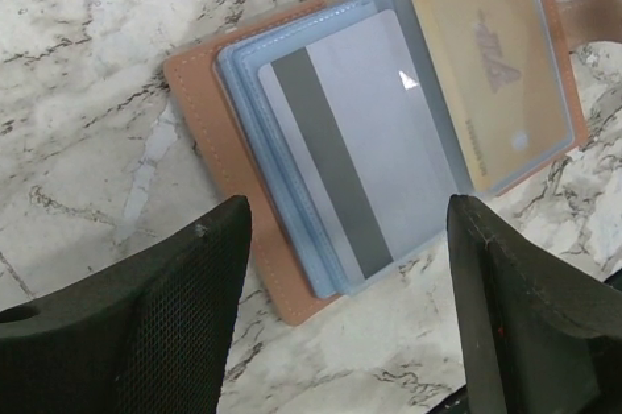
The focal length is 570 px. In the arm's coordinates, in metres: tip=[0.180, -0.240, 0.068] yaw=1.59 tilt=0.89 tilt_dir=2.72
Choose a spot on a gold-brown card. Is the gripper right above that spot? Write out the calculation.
Gold-brown card: pixel (481, 23)
Spot straight below the gripper: (290, 180)
Offset right in the image ≈ 0.080 m
Offset up in the image ≈ 0.055 m
Image right, in the arm's axes = (cos(yaw), sin(yaw)) = (cos(1.59), sin(1.59)) = (-0.019, 1.000)
Image up, in the arm's axes = (-sin(yaw), cos(yaw)) = (-1.000, -0.019)
Move = offset right × image right + offset up × image up = 0.080 × (-0.019, 1.000) + 0.055 × (-1.000, -0.019) = (-0.057, 0.079) m
Goal = tip + move = (0.180, -0.240) + (-0.057, 0.079) = (0.123, -0.161) m
Length of the move = √((-0.057)² + 0.079²) = 0.097 m
Lined up (within 0.02 m)? 0.097 ≥ 0.02, so no
